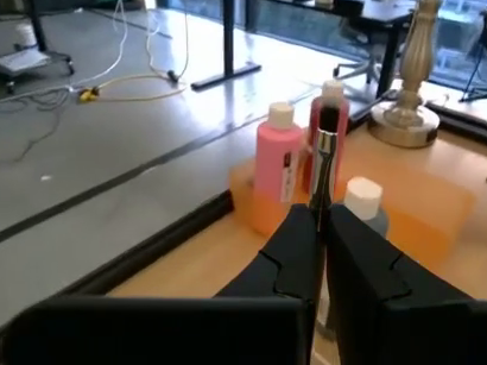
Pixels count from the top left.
Along whichever side is longest, how long is the pink white-capped bottle at (280, 133)? [cm] Just the number.
11.4

gripper aperture needed for the pink white-capped bottle at (280, 133)? [cm] Just the number.
4.6

Straight-line distance, the pink white-capped bottle at (280, 133) to the white cap at (362, 200)? [cm] Just the number.
14.5

